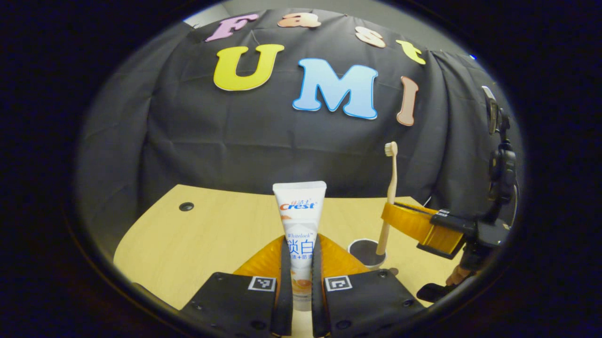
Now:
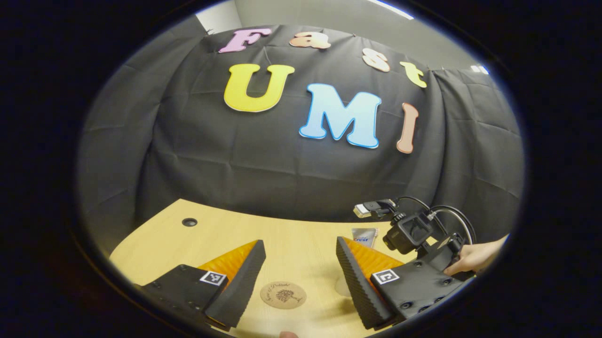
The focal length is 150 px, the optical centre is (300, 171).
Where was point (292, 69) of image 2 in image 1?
[282, 47]
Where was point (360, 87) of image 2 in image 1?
[355, 60]
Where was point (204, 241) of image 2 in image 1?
[200, 223]
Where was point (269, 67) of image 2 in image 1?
[257, 47]
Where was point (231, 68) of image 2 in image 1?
[219, 53]
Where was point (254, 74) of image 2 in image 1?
[242, 55]
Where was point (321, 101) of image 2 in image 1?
[314, 74]
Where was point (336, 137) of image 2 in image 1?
[332, 108]
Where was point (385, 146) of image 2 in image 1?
[385, 118]
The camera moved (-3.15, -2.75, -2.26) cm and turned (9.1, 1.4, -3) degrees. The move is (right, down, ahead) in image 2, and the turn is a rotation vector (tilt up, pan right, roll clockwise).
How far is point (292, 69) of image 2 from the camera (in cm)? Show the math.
Match in image 1: (282, 47)
Lens distortion: too large to triangulate
Depth ≈ 65.8 cm
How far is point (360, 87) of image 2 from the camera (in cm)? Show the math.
Match in image 1: (355, 60)
Lens distortion: too large to triangulate
Depth ≈ 68.2 cm
